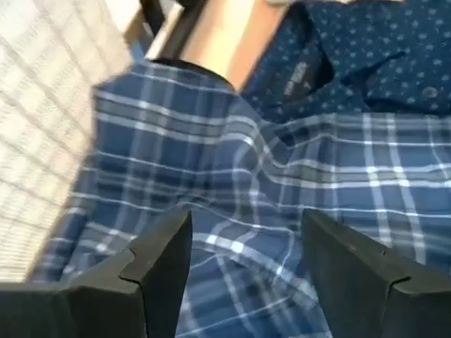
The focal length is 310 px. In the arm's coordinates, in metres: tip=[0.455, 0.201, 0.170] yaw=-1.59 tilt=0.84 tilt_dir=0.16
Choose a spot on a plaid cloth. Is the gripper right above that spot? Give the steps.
Plaid cloth: pixel (412, 176)
Where the gripper would land: (267, 264)
Offset right in the image: about 0.109 m
Offset up in the image: about 0.066 m
Image right, in the arm's axes = (cos(yaw), sin(yaw)) = (cos(-1.59), sin(-1.59)) = (-0.019, -1.000)
Image up, in the arm's axes = (-sin(yaw), cos(yaw)) = (1.000, -0.019)
Move = offset right * image right + offset up * image up = 0.109 * (-0.019, -1.000) + 0.066 * (1.000, -0.019) = (0.064, -0.110) m
Target = tip + move = (0.455, 0.201) + (0.064, -0.110) = (0.519, 0.091) m
Distance to move = sqrt(0.064^2 + (-0.110)^2) = 0.127 m
Lined up (within 0.02 m)? 0.127 >= 0.02, so no
